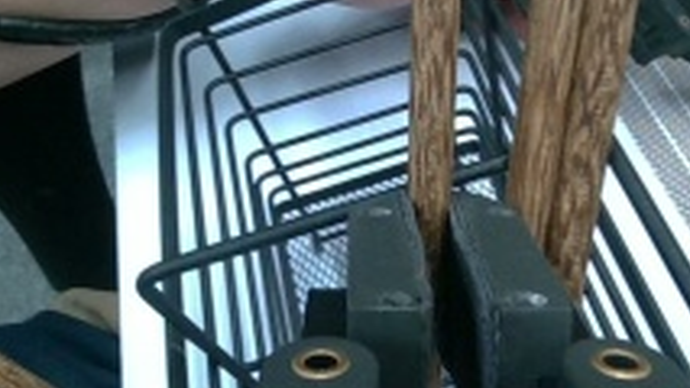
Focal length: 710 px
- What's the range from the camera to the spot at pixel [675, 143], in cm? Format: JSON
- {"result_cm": 27.1}
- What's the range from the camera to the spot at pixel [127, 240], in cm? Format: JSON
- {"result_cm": 31.6}
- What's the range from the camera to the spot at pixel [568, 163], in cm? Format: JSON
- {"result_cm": 8.3}
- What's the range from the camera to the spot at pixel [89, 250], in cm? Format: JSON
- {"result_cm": 49.7}
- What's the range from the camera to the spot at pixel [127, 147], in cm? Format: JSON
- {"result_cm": 34.8}
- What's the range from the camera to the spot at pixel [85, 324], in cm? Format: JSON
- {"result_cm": 38.6}
